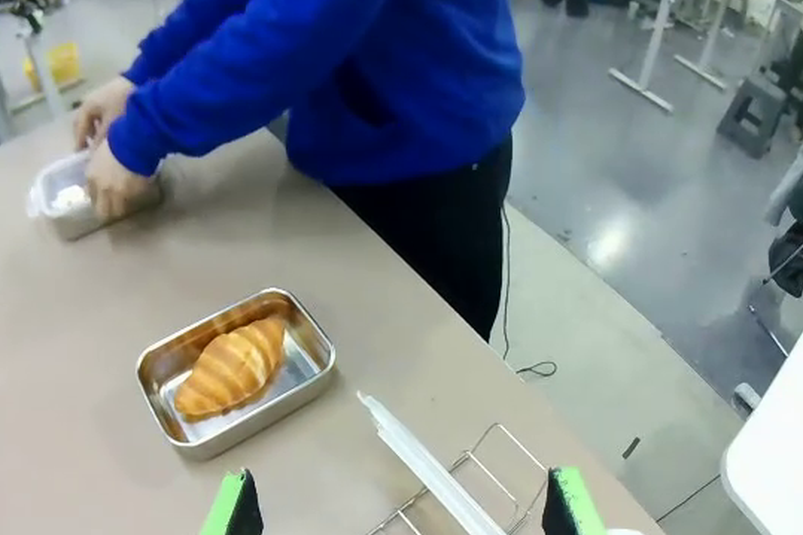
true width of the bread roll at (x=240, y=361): 71 millimeters
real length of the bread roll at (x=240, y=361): 128 millimeters
